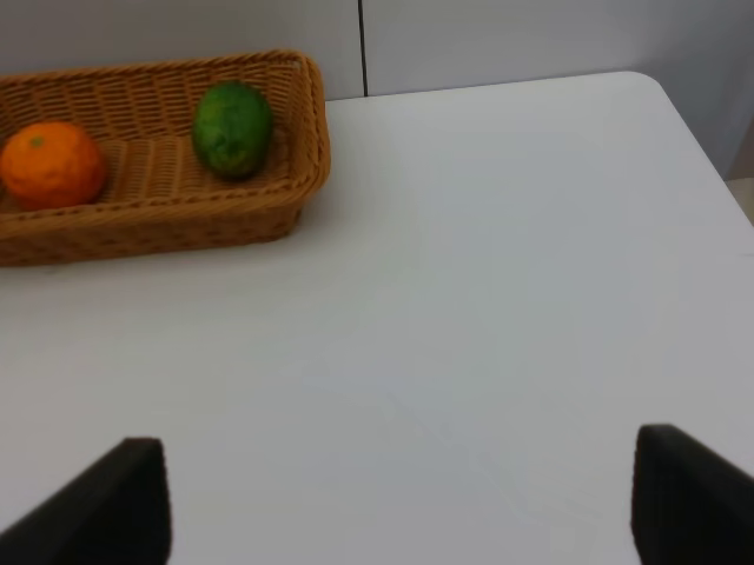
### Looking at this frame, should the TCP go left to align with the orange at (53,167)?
yes

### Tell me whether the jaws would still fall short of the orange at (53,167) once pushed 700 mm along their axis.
no

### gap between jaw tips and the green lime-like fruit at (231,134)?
around 407 mm

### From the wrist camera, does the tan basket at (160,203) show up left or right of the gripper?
left

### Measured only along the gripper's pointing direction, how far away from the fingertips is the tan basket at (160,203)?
around 336 mm

